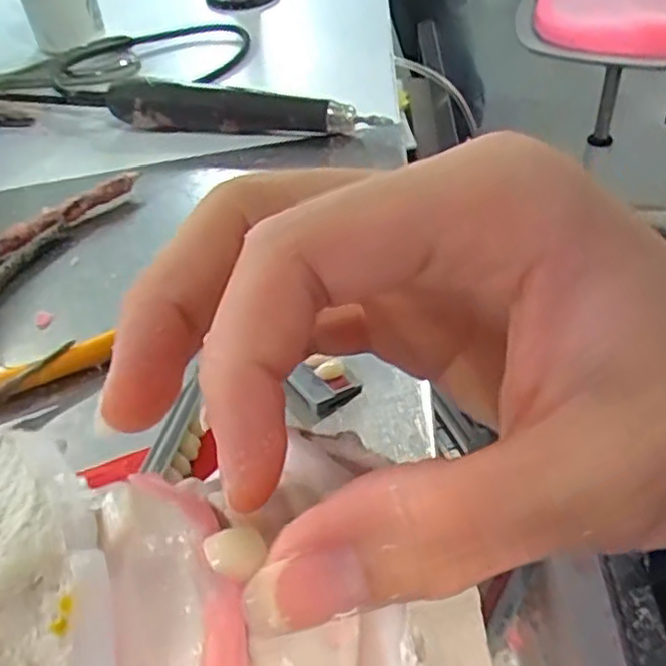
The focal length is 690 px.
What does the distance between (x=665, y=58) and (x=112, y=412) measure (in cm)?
131.7

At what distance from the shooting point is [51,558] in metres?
0.087

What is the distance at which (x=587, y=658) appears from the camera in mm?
323

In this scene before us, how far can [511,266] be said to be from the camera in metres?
0.114

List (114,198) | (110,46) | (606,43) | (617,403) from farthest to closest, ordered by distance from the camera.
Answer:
1. (606,43)
2. (110,46)
3. (114,198)
4. (617,403)

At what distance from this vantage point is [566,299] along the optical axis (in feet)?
0.377

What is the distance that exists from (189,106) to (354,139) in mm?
103

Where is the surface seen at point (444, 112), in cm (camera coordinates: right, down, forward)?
(10.4, -20.4, 64.0)

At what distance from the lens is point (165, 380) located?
0.403ft

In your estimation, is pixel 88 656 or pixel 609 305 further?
pixel 609 305

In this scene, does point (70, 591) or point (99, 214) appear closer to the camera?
point (70, 591)

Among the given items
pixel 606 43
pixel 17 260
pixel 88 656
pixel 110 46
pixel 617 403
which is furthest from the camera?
pixel 606 43

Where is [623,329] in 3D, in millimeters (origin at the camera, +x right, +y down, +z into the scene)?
(49, -1, 116)

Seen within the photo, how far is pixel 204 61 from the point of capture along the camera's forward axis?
1.753 ft

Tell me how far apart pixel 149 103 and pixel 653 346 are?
35.6 cm

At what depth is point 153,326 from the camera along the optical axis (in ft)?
0.399

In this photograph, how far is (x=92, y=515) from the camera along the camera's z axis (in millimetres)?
95

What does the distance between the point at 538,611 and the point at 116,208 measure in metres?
0.304

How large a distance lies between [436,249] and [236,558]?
0.058 m

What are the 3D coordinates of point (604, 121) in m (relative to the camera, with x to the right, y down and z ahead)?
(0.563, -0.438, 1.432)

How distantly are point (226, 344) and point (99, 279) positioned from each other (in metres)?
0.237

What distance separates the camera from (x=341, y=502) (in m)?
0.102

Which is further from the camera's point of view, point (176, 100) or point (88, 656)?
point (176, 100)
